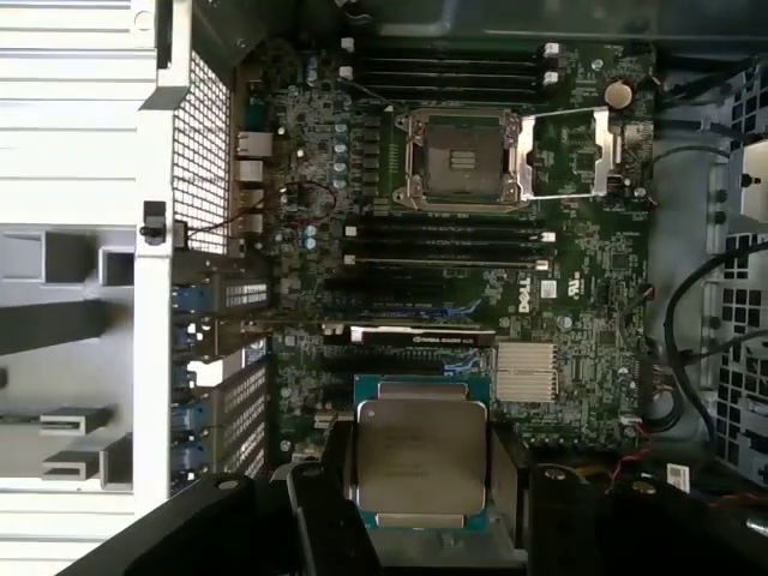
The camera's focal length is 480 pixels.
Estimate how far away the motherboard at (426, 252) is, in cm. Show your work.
Actual size ≈ 29.4 cm
Edge pixels: (259, 252), (646, 252)
Size in pixels = 646 - 259 = 387 px
Distance from the camera = focal length × actual size / size in pixels = 480 × 29.4 / 387 = 36.5 cm
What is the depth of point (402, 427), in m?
0.157
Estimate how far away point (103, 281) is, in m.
0.342
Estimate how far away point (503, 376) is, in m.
0.357
